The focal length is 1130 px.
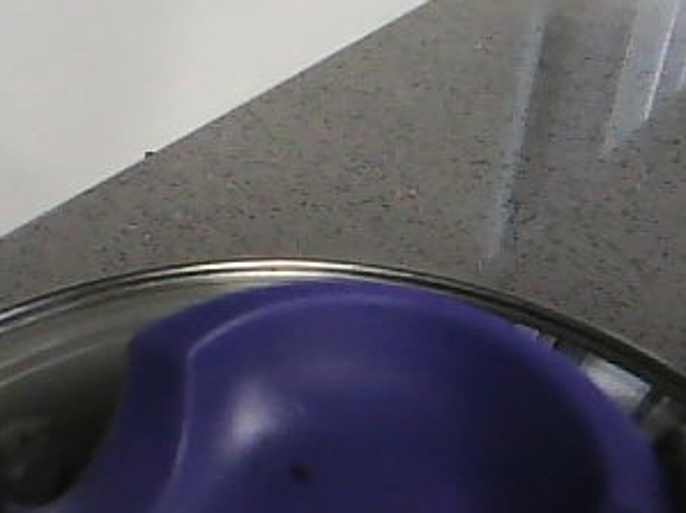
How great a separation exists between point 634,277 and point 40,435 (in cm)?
36.3

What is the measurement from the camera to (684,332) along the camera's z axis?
433 mm

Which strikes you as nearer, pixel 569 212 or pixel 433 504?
pixel 433 504

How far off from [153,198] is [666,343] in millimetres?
210

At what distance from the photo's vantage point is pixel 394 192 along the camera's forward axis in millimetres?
488

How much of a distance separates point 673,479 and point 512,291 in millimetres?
332

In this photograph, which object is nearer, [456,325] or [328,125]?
[456,325]

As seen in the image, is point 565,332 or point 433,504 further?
point 565,332

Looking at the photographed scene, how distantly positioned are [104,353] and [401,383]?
0.077m

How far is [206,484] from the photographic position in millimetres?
110

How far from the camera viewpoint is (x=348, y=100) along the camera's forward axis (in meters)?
0.543

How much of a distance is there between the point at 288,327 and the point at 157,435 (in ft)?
0.062

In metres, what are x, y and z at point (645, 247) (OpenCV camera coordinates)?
(0.127, -0.004, 0.475)

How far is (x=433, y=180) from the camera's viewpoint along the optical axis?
49.7cm

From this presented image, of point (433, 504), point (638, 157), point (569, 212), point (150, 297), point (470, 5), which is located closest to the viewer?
point (433, 504)

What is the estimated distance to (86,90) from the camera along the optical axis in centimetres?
44.5

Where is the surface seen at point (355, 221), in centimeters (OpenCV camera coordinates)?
(0.5, -1.4, 46.8)

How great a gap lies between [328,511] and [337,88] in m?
0.454

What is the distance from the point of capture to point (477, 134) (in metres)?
0.531

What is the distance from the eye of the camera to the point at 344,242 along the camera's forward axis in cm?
45.6

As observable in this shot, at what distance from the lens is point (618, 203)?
1.637ft

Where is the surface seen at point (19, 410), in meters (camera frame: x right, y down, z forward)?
(-0.049, 0.023, 0.173)

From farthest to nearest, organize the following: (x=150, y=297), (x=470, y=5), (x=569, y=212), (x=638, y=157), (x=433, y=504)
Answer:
(x=470, y=5) > (x=638, y=157) > (x=569, y=212) > (x=150, y=297) > (x=433, y=504)
